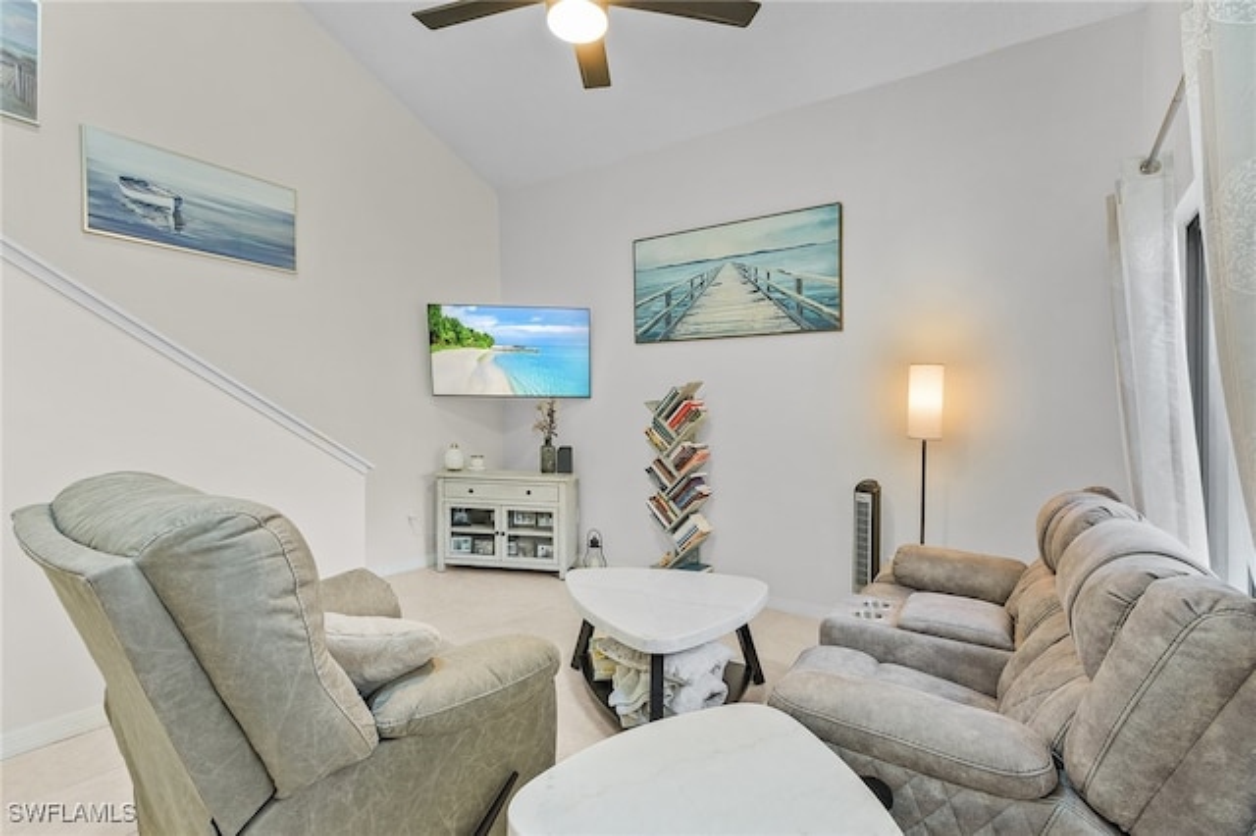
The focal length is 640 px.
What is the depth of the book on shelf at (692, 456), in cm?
398.0
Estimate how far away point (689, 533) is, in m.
3.965
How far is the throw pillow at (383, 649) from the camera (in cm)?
134.0
